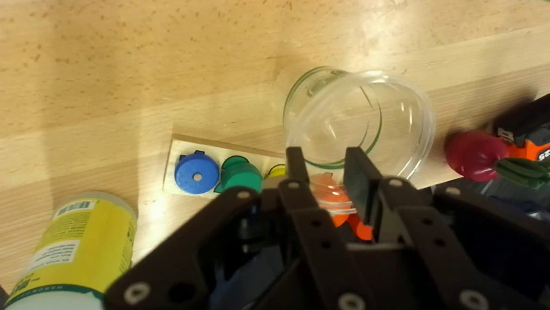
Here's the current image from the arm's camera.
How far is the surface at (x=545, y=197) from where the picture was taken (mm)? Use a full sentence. The surface at (x=545, y=197) lies at roughly 1800 mm from the camera.
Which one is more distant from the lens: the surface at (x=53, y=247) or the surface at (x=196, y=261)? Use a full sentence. Out of the surface at (x=53, y=247) and the surface at (x=196, y=261), the one further from the camera is the surface at (x=53, y=247).
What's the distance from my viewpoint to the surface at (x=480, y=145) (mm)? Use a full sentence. From where the picture was taken, the surface at (x=480, y=145) is about 328 mm away.
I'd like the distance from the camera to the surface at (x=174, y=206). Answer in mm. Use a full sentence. From the lens, the surface at (x=174, y=206) is about 313 mm away.
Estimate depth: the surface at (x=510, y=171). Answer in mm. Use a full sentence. From the viewpoint of this photo, the surface at (x=510, y=171) is 292 mm away.
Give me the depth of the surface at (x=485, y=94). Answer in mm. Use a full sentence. Judging by eye, the surface at (x=485, y=94) is 345 mm from the camera.
